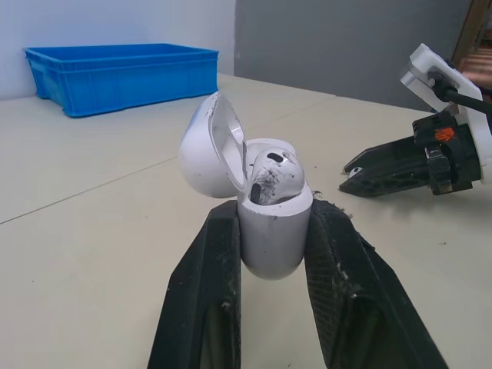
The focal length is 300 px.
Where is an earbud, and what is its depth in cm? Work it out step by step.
Pixel: (277, 177)
Endpoints: (251, 176), (304, 176)
Apparent span = 304 − 251 = 53 px
Physical span ≈ 1.4 cm
Depth = focal length × physical span ÷ apparent span = 300 × 1.4 ÷ 53 = 7.9 cm
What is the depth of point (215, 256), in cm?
6.6
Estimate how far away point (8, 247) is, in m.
0.217
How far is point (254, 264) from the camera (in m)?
0.084
